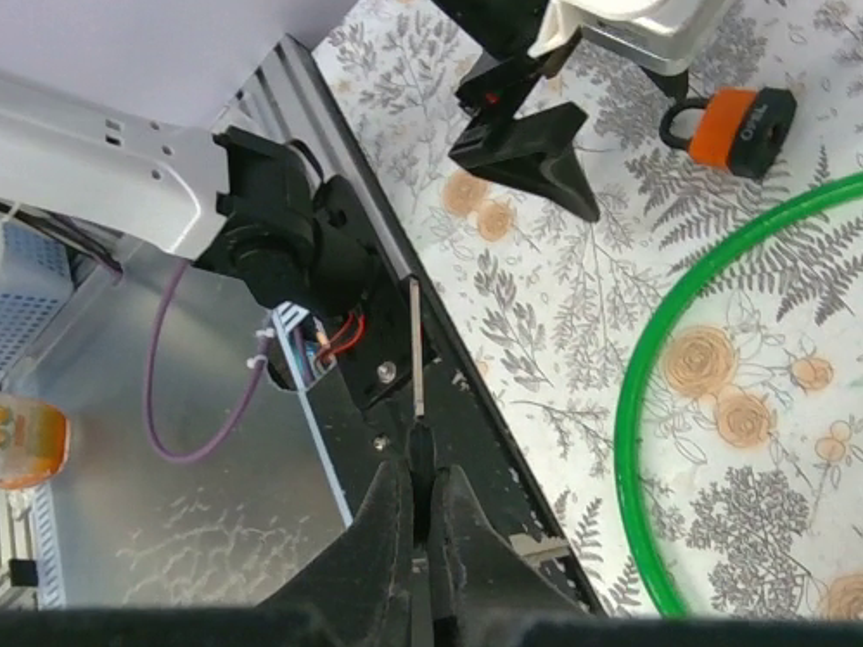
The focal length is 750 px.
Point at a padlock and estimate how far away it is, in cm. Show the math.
Location: (742, 130)
Opposite edges: (712, 165), (738, 88)
Span in pixels = √((738 − 712)² + (165 − 88)²) = 81 px
Actual span ≈ 4.3 cm
Distance from the camera = focal length × actual span / span in pixels = 750 × 4.3 / 81 = 39.8 cm
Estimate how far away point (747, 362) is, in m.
0.386
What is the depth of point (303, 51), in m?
0.710
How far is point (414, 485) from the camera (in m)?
0.127
